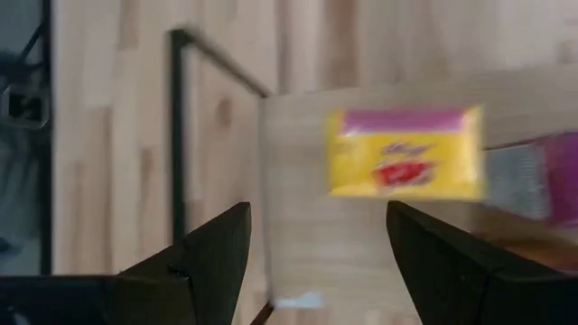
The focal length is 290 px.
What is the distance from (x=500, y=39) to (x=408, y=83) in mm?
111

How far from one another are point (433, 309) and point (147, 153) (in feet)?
1.179

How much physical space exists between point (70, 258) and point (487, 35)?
547mm

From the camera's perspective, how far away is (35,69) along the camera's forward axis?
1.275ft

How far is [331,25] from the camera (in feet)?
1.026

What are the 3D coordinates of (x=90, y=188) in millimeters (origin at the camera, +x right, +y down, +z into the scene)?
(-264, 33, 376)

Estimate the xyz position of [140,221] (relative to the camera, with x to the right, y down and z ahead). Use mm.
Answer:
(-189, 72, 358)

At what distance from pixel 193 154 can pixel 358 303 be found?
0.237m

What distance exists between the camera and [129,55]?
370mm

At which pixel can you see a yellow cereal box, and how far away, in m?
[404, 153], 0.132 m

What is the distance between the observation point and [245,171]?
12.97 inches

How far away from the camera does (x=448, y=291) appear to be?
0.230ft

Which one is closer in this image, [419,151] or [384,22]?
[419,151]

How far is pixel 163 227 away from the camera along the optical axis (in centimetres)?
35.0

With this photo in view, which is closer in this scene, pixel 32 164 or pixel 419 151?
pixel 419 151

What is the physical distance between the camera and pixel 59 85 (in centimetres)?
39.4

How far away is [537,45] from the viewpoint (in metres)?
0.268
